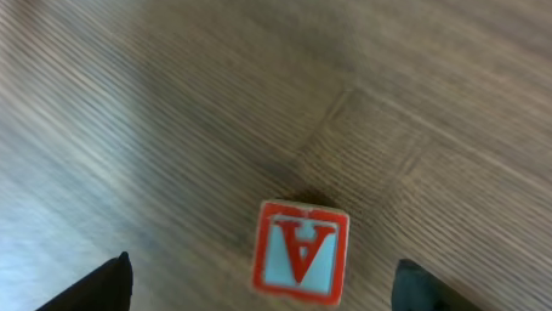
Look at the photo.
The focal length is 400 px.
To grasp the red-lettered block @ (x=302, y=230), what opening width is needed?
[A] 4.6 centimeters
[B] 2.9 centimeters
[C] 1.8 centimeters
B
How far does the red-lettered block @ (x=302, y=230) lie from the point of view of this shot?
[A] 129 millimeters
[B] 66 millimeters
A
